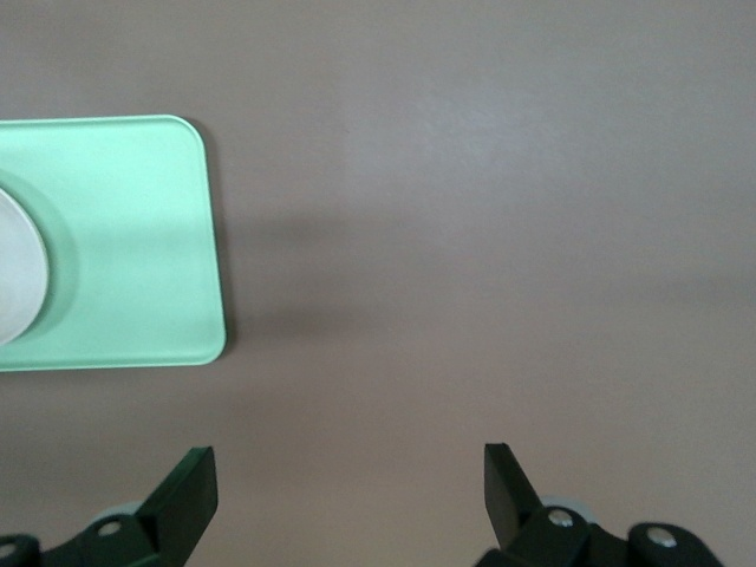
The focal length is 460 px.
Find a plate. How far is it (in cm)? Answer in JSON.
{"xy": [21, 248], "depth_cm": 48.4}
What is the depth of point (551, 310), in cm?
50.4
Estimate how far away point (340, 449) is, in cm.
54.6
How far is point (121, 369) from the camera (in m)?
0.53
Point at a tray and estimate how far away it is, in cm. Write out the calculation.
Pixel: (113, 191)
Opposite edges: (105, 118), (113, 366)
Span in pixels = sqrt((113 - 105)**2 + (366 - 118)**2) = 248 px
Physical span ~ 27.1 cm
Depth = focal length * physical span / span in pixels = 460 * 27.1 / 248 = 50.3 cm
